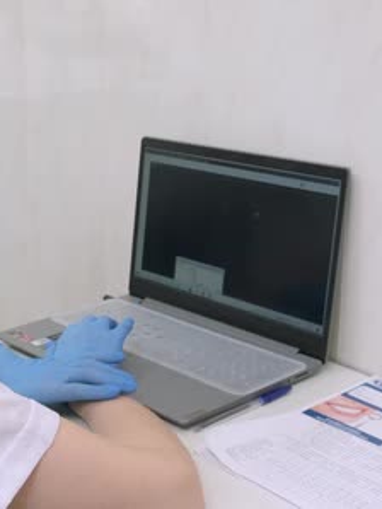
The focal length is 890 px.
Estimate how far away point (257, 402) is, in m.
1.283
